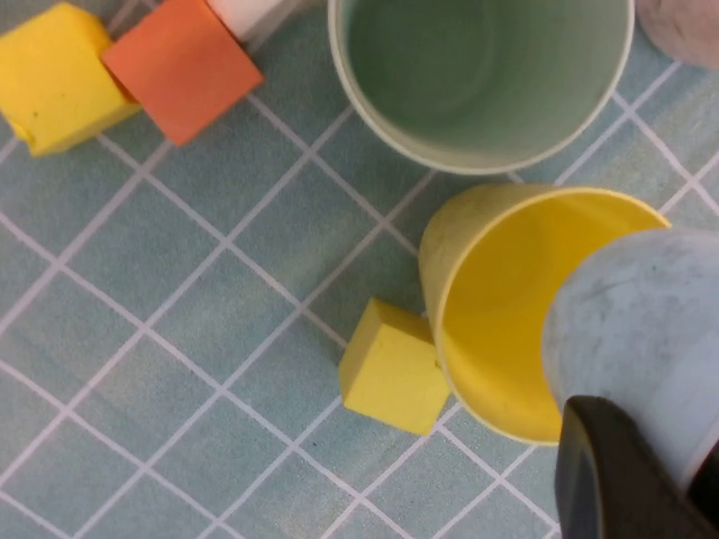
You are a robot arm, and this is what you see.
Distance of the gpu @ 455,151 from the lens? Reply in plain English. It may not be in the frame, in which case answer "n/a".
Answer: n/a
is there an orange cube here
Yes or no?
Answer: Yes
